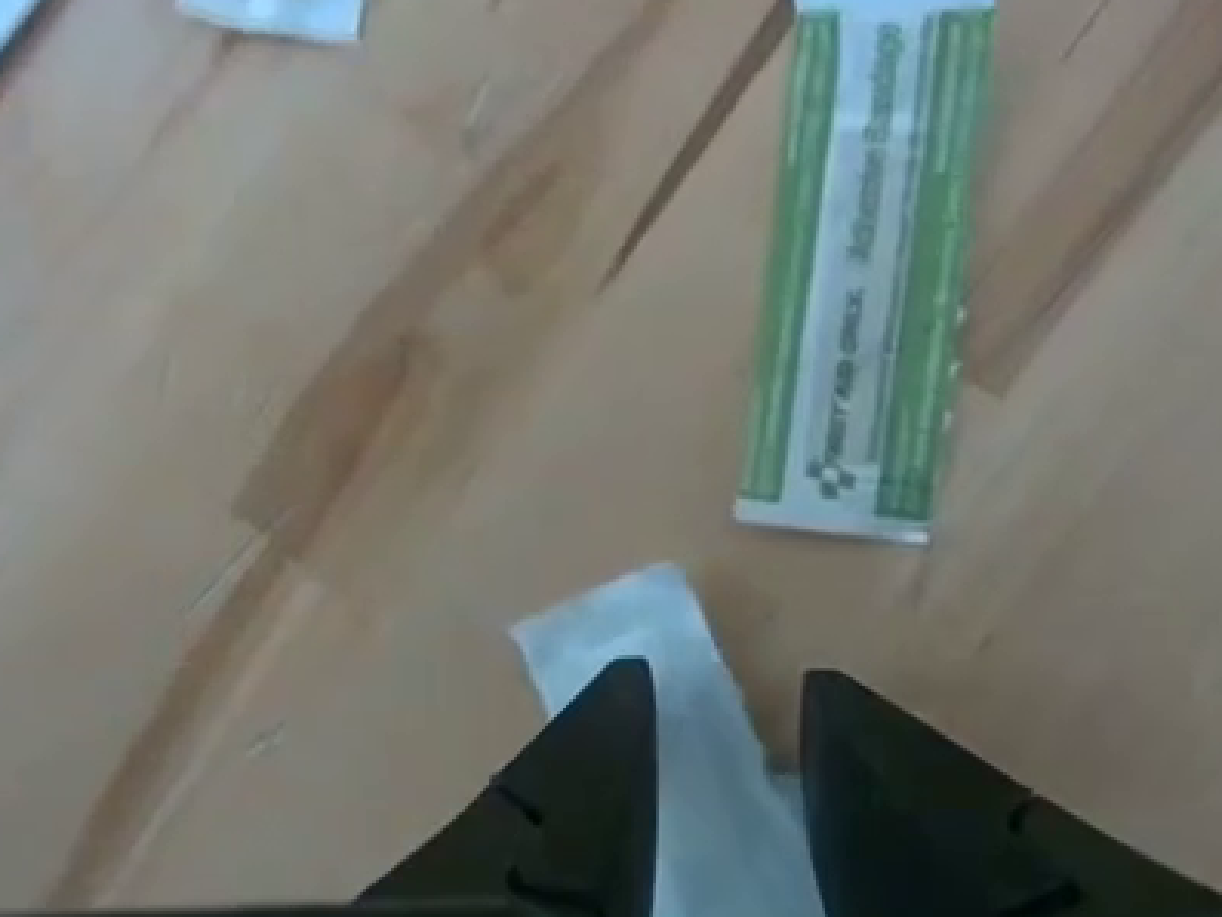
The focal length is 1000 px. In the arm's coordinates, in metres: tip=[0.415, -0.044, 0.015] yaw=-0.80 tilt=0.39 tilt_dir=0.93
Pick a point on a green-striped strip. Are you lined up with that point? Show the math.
Green-striped strip: pixel (869, 266)
Where the gripper would land: (737, 703)
Error right in the picture ≈ 0.015 m
Error up in the picture ≈ 0.050 m
Picture right, in the arm's axes = (cos(yaw), sin(yaw)) = (cos(-0.80), sin(-0.80)) = (0.697, -0.717)
Picture up, in the arm's axes = (-sin(yaw), cos(yaw)) = (0.717, 0.697)
Move = error right × picture right + error up × picture up = 0.015 × (0.697, -0.717) + 0.050 × (0.717, 0.697) = (0.046, 0.024) m
Goal = tip + move = (0.415, -0.044) + (0.046, 0.024) = (0.461, -0.020) m
Distance to move = √(0.046² + 0.024²) = 0.052 m
Lined up (within 0.02 m)? 0.052 ≥ 0.02, so no
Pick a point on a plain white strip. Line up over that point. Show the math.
Plain white strip: pixel (709, 758)
Where the gripper would land: (737, 703)
Error right in the picture ≈ -0.003 m
Error up in the picture ≈ -0.006 m
Picture right, in the arm's axes = (cos(yaw), sin(yaw)) = (cos(-0.80), sin(-0.80)) = (0.697, -0.717)
Picture up, in the arm's axes = (-sin(yaw), cos(yaw)) = (0.717, 0.697)
Move = error right × picture right + error up × picture up = -0.003 × (0.697, -0.717) + (-0.006) × (0.717, 0.697) = (-0.006, -0.002) m
Goal = tip + move = (0.415, -0.044) + (-0.006, -0.002) = (0.409, -0.046) m
Distance to move = √((-0.006)² + (-0.002)²) = 0.006 m
Lined up to begin with (within 0.02 m)? 0.006 < 0.02, so yes
